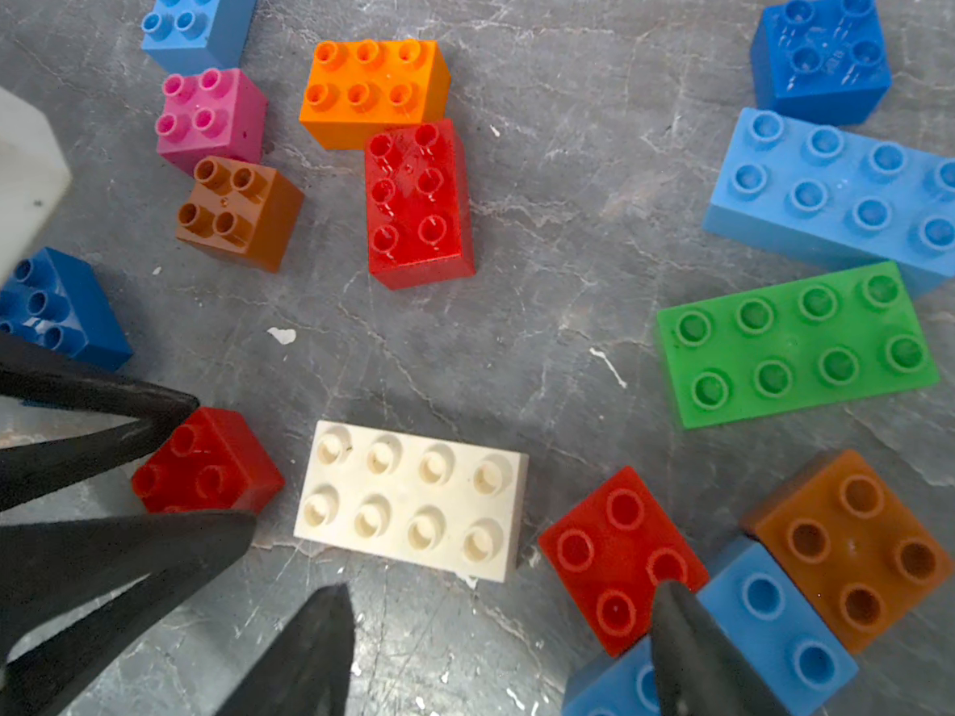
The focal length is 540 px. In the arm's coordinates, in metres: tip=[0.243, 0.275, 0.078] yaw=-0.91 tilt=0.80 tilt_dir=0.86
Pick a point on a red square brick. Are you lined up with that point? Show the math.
Red square brick: at (613, 539)
Where the gripper would land if it went straight down: (551, 564)
Error right in the picture ≈ 0.018 m
Error up in the picture ≈ 0.007 m
Picture right, in the arm's axes = (cos(yaw), sin(yaw)) = (cos(-0.91), sin(-0.91)) = (0.614, -0.790)
Picture up, in the arm's axes = (-sin(yaw), cos(yaw)) = (0.790, 0.614)
Move = error right × picture right + error up × picture up = 0.018 × (0.614, -0.790) + 0.007 × (0.790, 0.614) = (0.017, -0.010) m
Goal = tip + move = (0.243, 0.275) + (0.017, -0.010) = (0.260, 0.265) m
Length of the move = √(0.017² + (-0.010)²) = 0.01972 m
Lined up (within 0.02 m)? 0.01972 < 0.02, so yes
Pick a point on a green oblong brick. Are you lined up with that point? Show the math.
Green oblong brick: at (794, 341)
Where the gripper would land if it went straight down: (551, 564)
Error right in the picture ≈ 0.069 m
Error up in the picture ≈ 0.054 m
Picture right, in the arm's axes = (cos(yaw), sin(yaw)) = (cos(-0.91), sin(-0.91)) = (0.614, -0.790)
Picture up, in the arm's axes = (-sin(yaw), cos(yaw)) = (0.790, 0.614)
Move = error right × picture right + error up × picture up = 0.069 × (0.614, -0.790) + 0.054 × (0.790, 0.614) = (0.085, -0.021) m
Goal = tip + move = (0.243, 0.275) + (0.085, -0.021) = (0.328, 0.254) m
Length of the move = √(0.085² + (-0.021)²) = 0.088 m
Lined up (within 0.02 m)? 0.088 ≥ 0.02, so no
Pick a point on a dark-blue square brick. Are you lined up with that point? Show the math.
Dark-blue square brick: at (823, 55)
Where the gripper would land if it went straight down: (551, 564)
Error right in the picture ≈ 0.087 m
Error up in the picture ≈ 0.133 m
Picture right, in the arm's axes = (cos(yaw), sin(yaw)) = (cos(-0.91), sin(-0.91)) = (0.614, -0.790)
Picture up, in the arm's axes = (-sin(yaw), cos(yaw)) = (0.790, 0.614)
Move = error right × picture right + error up × picture up = 0.087 × (0.614, -0.790) + 0.133 × (0.790, 0.614) = (0.158, 0.013) m
Goal = tip + move = (0.243, 0.275) + (0.158, 0.013) = (0.401, 0.288) m
Length of the move = √(0.158² + 0.013²) = 0.159 m
Lined up (within 0.02 m)? 0.159 ≥ 0.02, so no
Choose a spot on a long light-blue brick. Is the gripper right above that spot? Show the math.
Long light-blue brick: at (847, 196)
Where the gripper would land if it went straight down: (551, 564)
Error right in the picture ≈ 0.088 m
Error up in the picture ≈ 0.091 m
Picture right, in the arm's axes = (cos(yaw), sin(yaw)) = (cos(-0.91), sin(-0.91)) = (0.614, -0.790)
Picture up, in the arm's axes = (-sin(yaw), cos(yaw)) = (0.790, 0.614)
Move = error right × picture right + error up × picture up = 0.088 × (0.614, -0.790) + 0.091 × (0.790, 0.614) = (0.126, -0.014) m
Goal = tip + move = (0.243, 0.275) + (0.126, -0.014) = (0.369, 0.261) m
Length of the move = √(0.126² + (-0.014)²) = 0.127 m
Lined up (within 0.02 m)? 0.127 ≥ 0.02, so no
